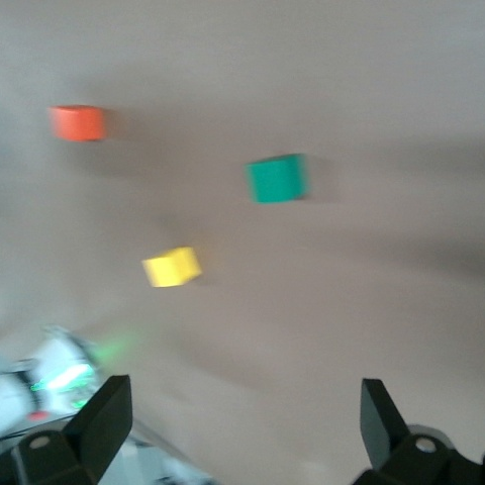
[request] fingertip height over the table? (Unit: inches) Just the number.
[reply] 13.0
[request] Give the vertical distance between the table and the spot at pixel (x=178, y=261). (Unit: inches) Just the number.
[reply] 1.4
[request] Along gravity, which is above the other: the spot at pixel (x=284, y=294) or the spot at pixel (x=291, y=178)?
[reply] spot at pixel (x=291, y=178)
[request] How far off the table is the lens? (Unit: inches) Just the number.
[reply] 16.9
